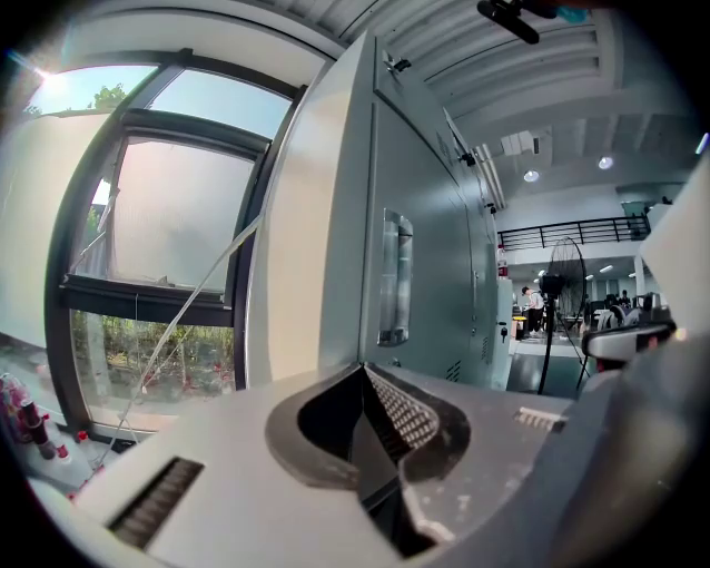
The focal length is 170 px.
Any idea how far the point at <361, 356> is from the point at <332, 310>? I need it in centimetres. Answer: Approx. 4.0 centimetres.
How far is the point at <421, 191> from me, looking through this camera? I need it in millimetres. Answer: Approx. 174 millimetres.
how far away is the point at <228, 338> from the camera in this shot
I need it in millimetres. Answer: Approx. 594 millimetres.
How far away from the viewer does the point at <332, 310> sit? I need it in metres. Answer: Approx. 0.097 metres.
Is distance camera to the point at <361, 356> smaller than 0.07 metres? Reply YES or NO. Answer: NO.
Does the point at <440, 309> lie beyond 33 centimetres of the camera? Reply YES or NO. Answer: NO.
